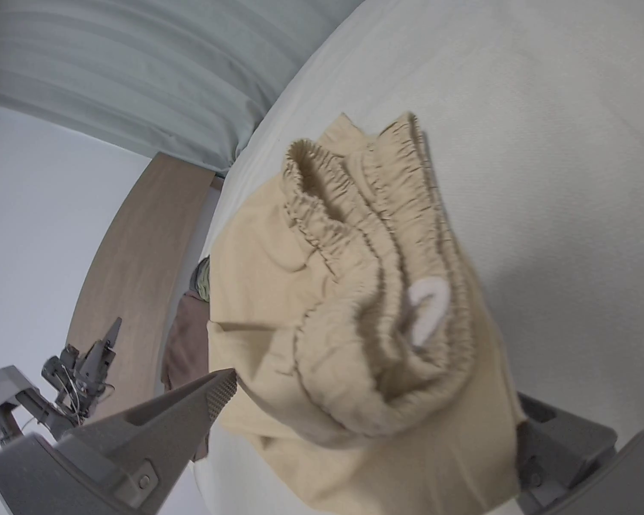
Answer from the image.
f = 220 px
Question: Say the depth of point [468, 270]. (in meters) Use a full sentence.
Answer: Seen from the camera, point [468, 270] lies at a depth of 0.079m.

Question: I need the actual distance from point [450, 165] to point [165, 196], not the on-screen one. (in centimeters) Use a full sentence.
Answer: The straight-line distance between point [450, 165] and point [165, 196] is 133.3cm.

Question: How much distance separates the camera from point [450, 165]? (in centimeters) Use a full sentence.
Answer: The distance from the camera to point [450, 165] is 10.1cm.

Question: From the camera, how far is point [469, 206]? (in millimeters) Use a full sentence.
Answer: Point [469, 206] lies at roughly 88mm from the camera.

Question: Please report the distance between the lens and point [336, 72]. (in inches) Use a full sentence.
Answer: Along the camera's viewing axis, point [336, 72] is 12.6in out.

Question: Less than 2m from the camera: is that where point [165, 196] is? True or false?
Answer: true

